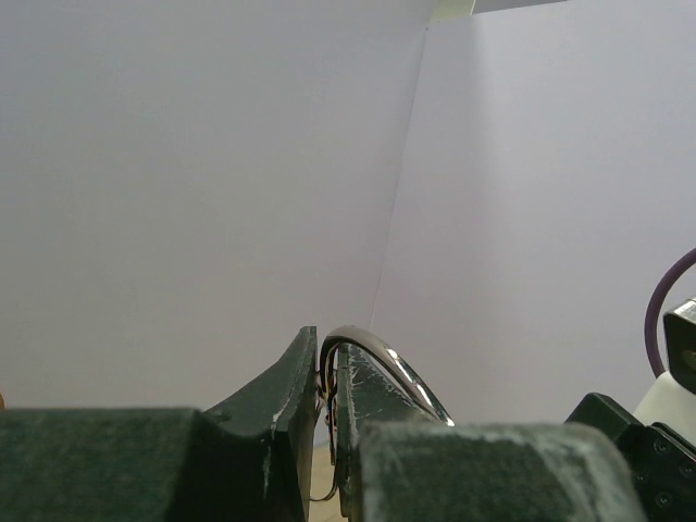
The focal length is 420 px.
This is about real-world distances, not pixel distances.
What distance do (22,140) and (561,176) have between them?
2.452ft

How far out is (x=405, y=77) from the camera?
0.88 metres

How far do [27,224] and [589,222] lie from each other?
77.2cm

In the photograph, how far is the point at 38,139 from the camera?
0.48 metres

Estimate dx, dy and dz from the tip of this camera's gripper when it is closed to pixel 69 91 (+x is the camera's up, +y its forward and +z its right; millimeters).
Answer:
(226, 339, -323)

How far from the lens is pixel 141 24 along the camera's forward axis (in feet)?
1.72

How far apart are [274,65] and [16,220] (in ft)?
1.36

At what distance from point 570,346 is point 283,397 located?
2.288 feet

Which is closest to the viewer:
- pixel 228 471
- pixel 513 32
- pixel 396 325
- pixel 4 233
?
pixel 228 471

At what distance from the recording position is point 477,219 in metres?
0.80

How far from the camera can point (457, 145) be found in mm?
832

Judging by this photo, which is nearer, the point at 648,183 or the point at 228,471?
the point at 228,471

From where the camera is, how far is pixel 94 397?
1.913 ft

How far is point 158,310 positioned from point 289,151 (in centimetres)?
33.1

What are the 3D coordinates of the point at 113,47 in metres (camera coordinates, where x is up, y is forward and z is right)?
(0.264, 0.507, -0.291)

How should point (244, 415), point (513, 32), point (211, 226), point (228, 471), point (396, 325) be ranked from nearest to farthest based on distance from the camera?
point (228, 471)
point (244, 415)
point (211, 226)
point (513, 32)
point (396, 325)

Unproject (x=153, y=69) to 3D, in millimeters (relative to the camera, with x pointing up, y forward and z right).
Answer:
(254, 543, -259)

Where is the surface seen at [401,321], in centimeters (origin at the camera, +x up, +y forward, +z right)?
(-12.2, 91.5, 10.4)

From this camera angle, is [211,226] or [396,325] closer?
[211,226]

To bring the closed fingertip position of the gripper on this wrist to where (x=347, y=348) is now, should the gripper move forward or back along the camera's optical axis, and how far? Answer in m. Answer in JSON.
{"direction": "back", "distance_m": 0.031}

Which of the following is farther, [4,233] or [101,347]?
[101,347]

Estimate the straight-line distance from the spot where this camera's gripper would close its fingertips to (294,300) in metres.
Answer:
0.66

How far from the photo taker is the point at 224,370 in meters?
0.72

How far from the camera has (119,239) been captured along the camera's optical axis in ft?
1.84

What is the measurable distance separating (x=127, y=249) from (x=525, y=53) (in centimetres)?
72.5

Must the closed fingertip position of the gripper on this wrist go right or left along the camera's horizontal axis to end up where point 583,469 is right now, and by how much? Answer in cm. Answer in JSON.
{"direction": "right", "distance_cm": 2.6}

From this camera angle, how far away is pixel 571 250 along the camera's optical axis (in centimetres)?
67.8
